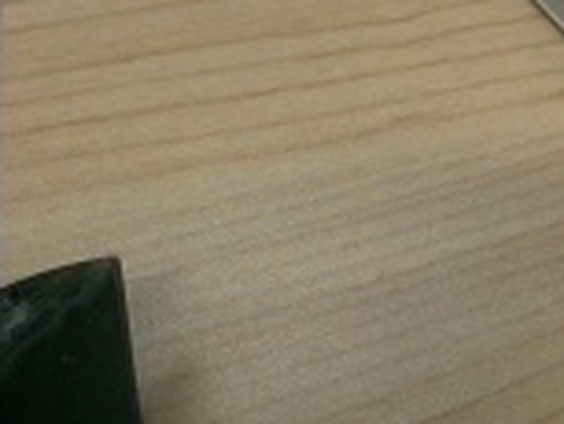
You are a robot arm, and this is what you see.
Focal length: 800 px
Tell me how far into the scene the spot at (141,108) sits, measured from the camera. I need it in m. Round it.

0.13 meters

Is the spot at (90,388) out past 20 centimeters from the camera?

No

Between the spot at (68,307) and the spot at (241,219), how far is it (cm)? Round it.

4 centimeters

